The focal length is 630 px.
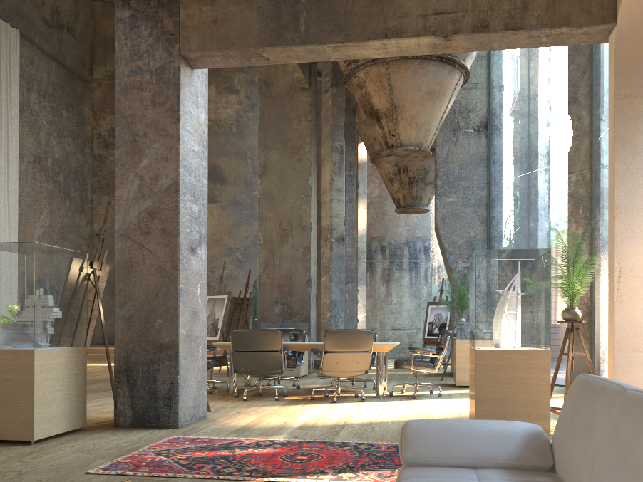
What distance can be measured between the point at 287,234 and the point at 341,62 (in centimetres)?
367

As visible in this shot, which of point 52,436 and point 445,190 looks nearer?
point 52,436

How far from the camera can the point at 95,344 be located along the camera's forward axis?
20.2 m

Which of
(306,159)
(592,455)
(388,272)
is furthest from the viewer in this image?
(388,272)

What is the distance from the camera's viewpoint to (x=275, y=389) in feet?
24.9

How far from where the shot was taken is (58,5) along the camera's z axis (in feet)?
64.6

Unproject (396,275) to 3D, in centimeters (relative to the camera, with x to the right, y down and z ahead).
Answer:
(224, 102, 1864)

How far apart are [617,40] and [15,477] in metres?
5.41

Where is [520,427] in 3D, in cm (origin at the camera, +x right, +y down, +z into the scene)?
(79, 73, 239)

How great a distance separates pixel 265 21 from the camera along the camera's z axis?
18.8ft

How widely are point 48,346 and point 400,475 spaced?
85.7 feet

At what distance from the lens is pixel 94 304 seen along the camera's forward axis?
626cm

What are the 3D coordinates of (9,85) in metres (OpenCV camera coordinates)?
(-8.00, -3.93, 16.89)

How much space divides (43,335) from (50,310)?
3.63 ft

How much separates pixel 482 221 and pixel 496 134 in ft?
48.5

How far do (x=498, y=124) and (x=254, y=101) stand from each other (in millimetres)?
10442

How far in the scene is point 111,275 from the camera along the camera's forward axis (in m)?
20.7

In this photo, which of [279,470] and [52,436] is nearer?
[279,470]

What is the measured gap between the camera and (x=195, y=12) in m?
5.86

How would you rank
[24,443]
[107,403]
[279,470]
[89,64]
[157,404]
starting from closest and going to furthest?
[279,470] < [24,443] < [157,404] < [107,403] < [89,64]

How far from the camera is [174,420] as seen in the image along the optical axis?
5.39 meters

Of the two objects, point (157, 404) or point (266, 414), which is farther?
point (266, 414)

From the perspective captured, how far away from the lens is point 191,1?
5.88 meters
